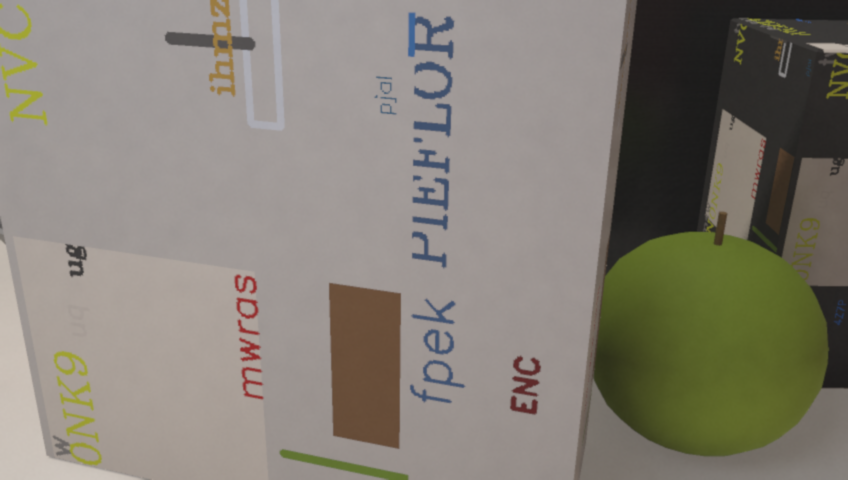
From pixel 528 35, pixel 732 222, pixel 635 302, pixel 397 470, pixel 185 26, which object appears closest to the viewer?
pixel 528 35

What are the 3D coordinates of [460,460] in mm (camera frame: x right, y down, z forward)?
(9, 56, 207)

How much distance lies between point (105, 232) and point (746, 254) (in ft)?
0.597

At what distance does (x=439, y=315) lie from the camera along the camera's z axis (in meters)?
0.193

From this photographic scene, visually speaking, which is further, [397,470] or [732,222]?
[732,222]

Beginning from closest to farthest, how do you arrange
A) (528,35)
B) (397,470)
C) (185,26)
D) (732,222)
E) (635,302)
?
(528,35)
(185,26)
(397,470)
(635,302)
(732,222)

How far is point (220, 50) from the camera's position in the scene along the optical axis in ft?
0.604

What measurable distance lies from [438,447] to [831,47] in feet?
0.571

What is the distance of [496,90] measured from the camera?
0.170 metres

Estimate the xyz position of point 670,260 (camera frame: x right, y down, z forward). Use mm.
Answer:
(74, 6, 242)

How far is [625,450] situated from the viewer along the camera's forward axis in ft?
0.855

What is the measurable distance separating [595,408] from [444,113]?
148mm

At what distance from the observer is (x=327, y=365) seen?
8.19 inches

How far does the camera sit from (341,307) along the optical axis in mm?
200

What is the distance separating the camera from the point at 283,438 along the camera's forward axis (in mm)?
221

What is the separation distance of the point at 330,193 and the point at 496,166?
40 millimetres

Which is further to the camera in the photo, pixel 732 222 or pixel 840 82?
pixel 732 222

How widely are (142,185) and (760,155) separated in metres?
0.209

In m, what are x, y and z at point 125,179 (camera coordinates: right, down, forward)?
(-0.075, -0.015, 0.205)

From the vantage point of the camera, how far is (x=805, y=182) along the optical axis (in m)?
0.265

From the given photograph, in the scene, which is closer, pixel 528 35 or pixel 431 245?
pixel 528 35

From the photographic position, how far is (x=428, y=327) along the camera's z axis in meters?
0.196

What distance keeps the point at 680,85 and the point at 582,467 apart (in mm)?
168
